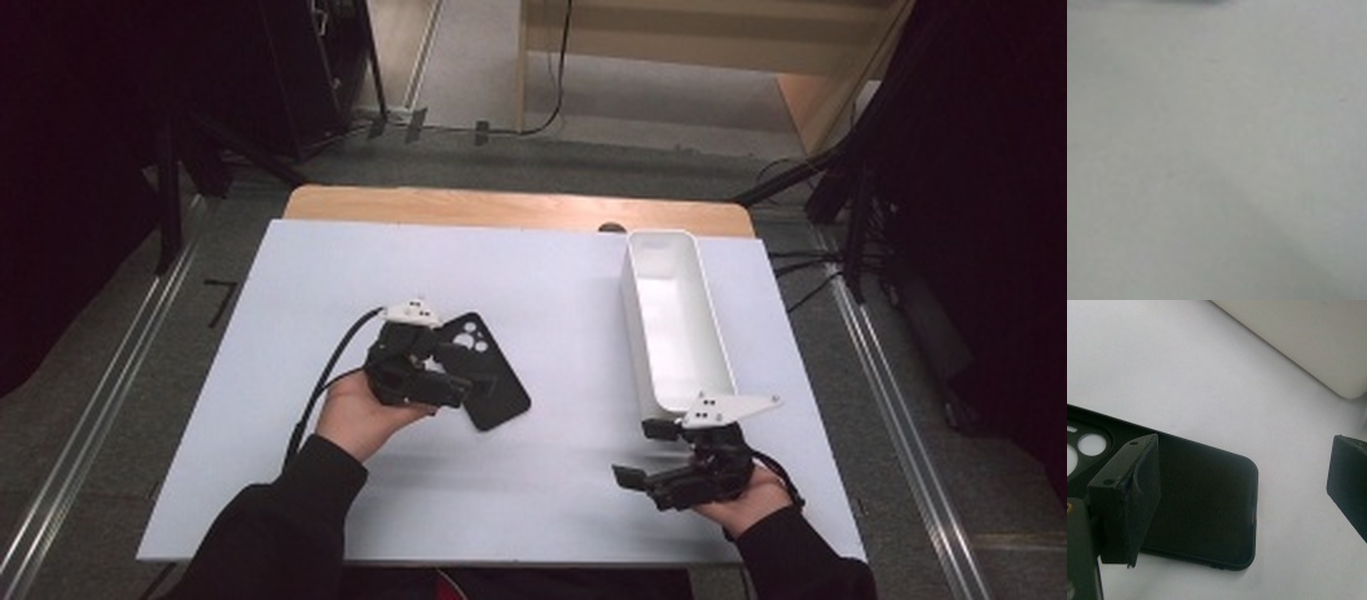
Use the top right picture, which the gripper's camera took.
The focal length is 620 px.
camera depth of the spot at <1127, 259> (centimeters) = 17.1
distance the spot at <1342, 128> to the spot at <1252, 292> (centimeters) = 5.6
the spot at <1252, 292> vs the spot at <1176, 142> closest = spot at <1252, 292>
the spot at <1096, 259> camera distance (centimeters) = 17.3
the spot at <1224, 188> camera distance (centimeters) = 17.8
depth reading for the spot at <1286, 125> (centimeters) = 18.7
the spot at <1342, 128> camera depth (centimeters) = 18.1
